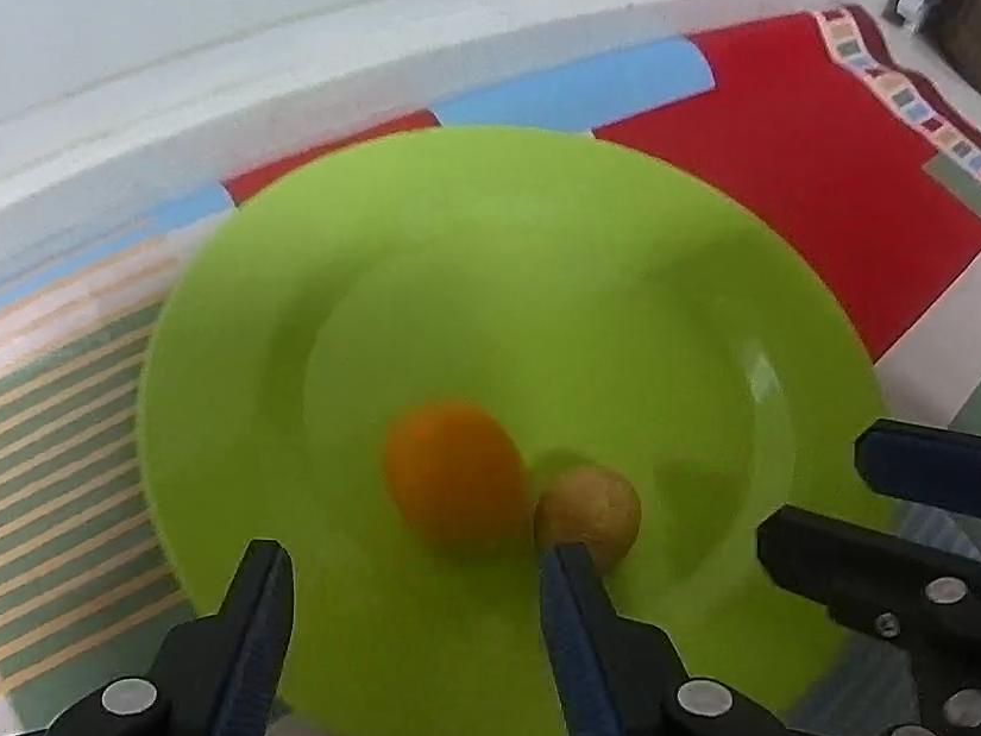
- Considering only the image's vertical axis, to reach the lime green plate at <633, 322>, which way does the small orange at <454, 467> need to move?
- up
- To get to the small orange at <454, 467>, must the lime green plate at <633, 322> move right or left in the picture?
- left
- Does the small orange at <454, 467> stay within the width that fits between gripper fingers opened to 2 cm? (yes/no)
- no
